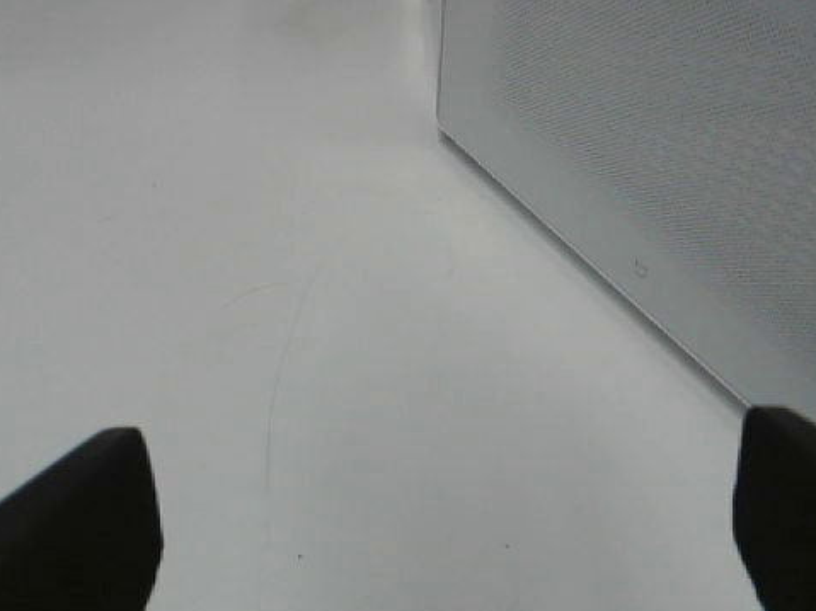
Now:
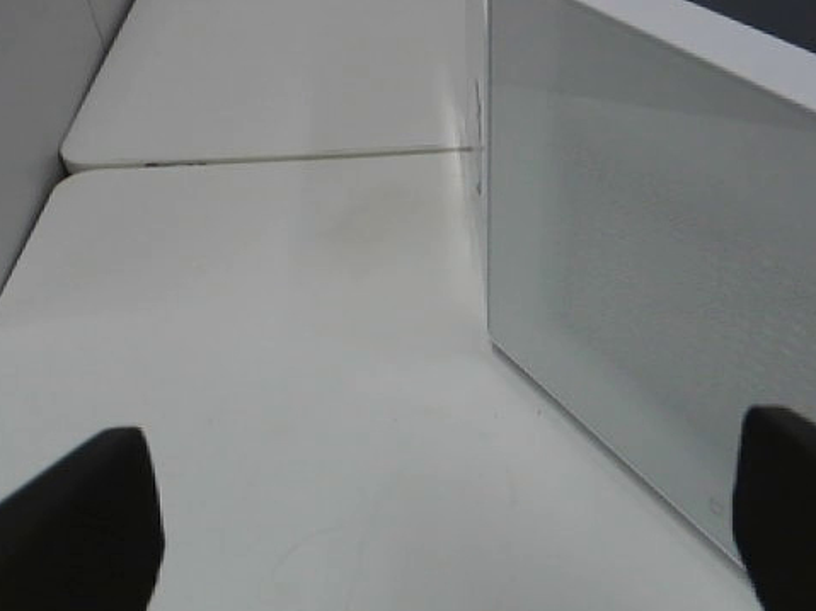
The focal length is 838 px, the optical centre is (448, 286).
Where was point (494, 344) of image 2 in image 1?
[442, 132]
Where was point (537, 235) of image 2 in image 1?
[490, 1]
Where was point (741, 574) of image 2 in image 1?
[659, 337]
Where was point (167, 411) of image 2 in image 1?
[109, 176]
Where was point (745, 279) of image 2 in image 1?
[688, 19]
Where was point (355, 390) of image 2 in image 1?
[300, 168]
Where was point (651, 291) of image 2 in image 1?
[598, 48]
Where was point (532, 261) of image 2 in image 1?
[483, 32]
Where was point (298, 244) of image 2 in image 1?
[247, 32]
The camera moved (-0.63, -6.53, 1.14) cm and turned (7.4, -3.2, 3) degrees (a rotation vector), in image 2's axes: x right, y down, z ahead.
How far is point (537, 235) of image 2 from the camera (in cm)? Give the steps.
Same point in image 1: (490, 1)
Lens distortion: small
Without the rotation = (490, 1) rotated by (-7.4, 3.2, -3) degrees = (523, 114)
Parallax in y = 114 - 235 = -121 px
Pixels from centre = 114 - 286 = -172 px
Depth = (focal length * move down - pixels from centre * move ahead) / parallax = (838 * (-6.53) - (-172) * 1.14) / (-121) = (-5472.14 - (-196.08)) / (-121) = -5276.06 / (-121) = 43.6 cm
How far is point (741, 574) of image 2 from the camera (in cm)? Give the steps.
Same point in image 1: (659, 337)
Lens distortion: small
Without the rotation = (659, 337) rotated by (-7.4, 3.2, -3) degrees = (719, 436)
Parallax in y = 436 - 574 = -138 px
Pixels from centre = 436 - 286 = 150 px
Depth = (focal length * move down - pixels from centre * move ahead) / parallax = (838 * (-6.53) - 150 * 1.14) / (-138) = (-5472.14 - 171) / (-138) = -5643.14 / (-138) = 40.9 cm
